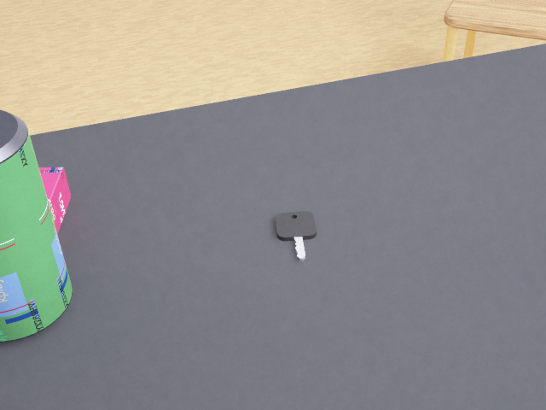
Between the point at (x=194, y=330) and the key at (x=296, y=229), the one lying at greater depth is the key at (x=296, y=229).
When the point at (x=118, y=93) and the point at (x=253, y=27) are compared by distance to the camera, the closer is the point at (x=118, y=93).
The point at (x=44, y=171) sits 49.2 cm from the camera.
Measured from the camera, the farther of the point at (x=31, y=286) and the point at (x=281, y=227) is the point at (x=281, y=227).
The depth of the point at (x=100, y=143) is 57.4 cm.
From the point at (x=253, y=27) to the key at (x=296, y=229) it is 261.7 cm.
